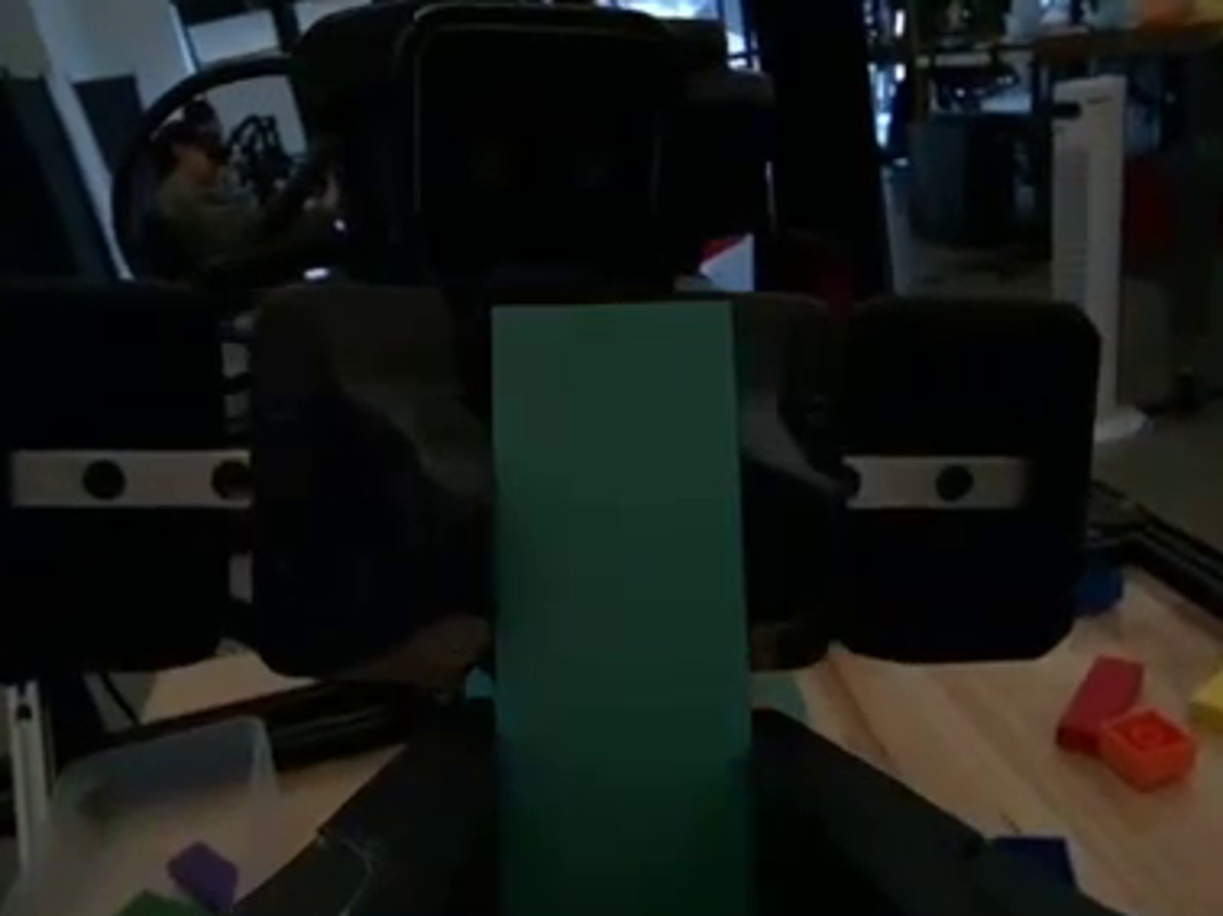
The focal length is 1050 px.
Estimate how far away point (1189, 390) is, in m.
2.850
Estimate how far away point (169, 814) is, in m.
0.656
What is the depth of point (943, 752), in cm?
58.8
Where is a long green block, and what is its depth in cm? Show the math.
Location: (622, 593)
Edges: (496, 690), (748, 685)
Apparent size = √((748 - 496)² + (690 - 685)²) = 252 px
Physical size ≈ 2.3 cm
Depth = focal length · physical size / apparent size = 1050 · 2.3 / 252 = 9.6 cm
